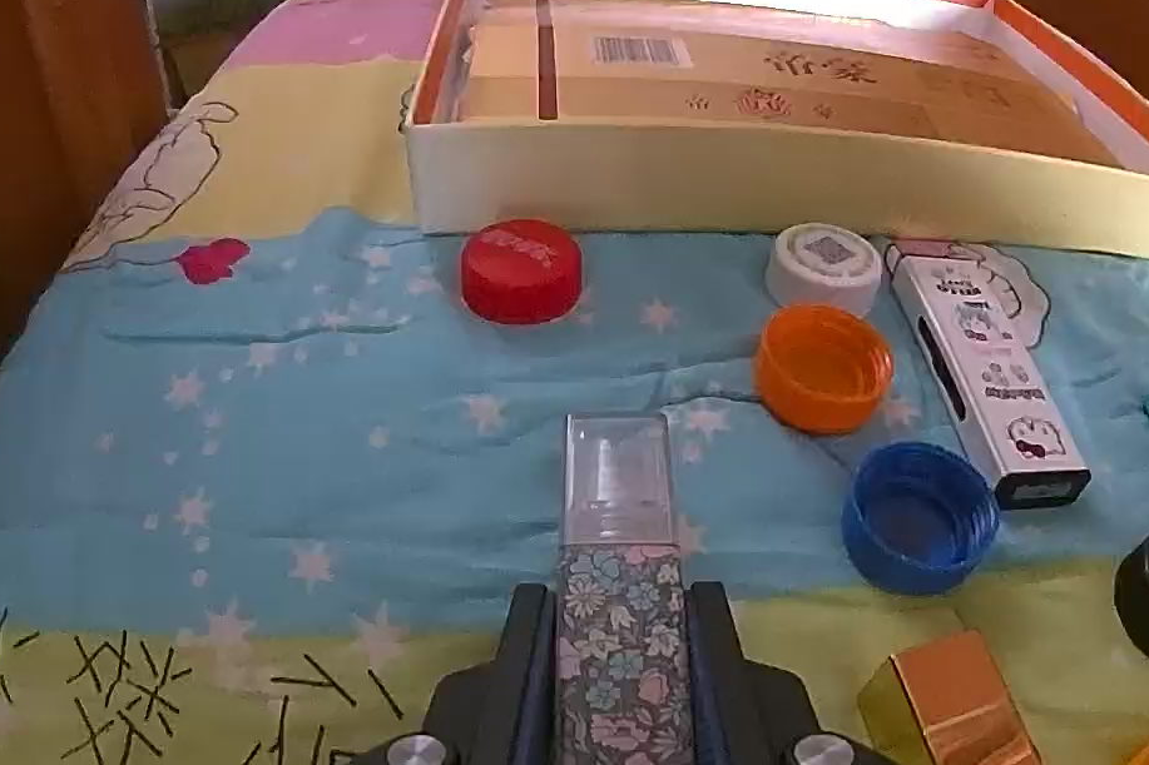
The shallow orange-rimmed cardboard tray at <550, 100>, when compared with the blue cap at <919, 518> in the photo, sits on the left.
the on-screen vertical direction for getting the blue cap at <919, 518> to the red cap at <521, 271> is up
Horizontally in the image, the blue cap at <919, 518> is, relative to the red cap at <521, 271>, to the right.
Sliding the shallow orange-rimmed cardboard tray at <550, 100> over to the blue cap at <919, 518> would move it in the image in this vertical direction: down.
